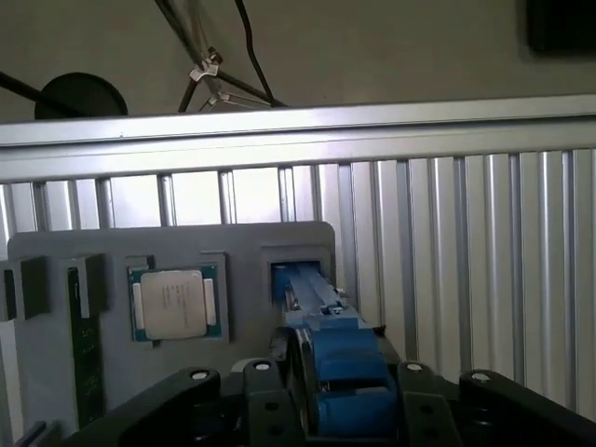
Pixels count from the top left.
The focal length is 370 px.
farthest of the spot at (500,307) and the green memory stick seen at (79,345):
spot at (500,307)
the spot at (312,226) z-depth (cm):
24.5
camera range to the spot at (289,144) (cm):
24.8
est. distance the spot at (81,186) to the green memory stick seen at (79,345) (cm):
10.0
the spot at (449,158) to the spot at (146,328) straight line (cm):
23.2
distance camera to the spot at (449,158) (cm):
25.8
